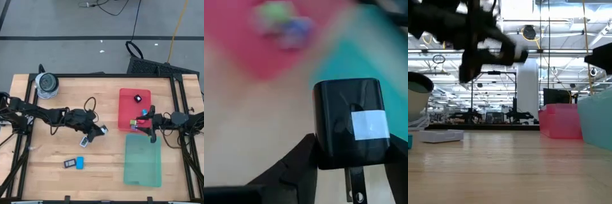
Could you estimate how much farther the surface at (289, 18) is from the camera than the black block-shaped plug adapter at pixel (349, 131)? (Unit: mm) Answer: By about 180 mm.
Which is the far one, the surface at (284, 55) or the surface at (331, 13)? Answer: The surface at (331, 13) is further away.
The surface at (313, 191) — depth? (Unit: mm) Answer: Roughly 84 mm from the viewpoint.
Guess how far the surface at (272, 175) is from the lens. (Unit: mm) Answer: I'd say 66 mm.
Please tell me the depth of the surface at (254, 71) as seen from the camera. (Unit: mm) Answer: Close to 233 mm.
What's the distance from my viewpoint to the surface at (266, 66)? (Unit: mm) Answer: Roughly 236 mm from the viewpoint.
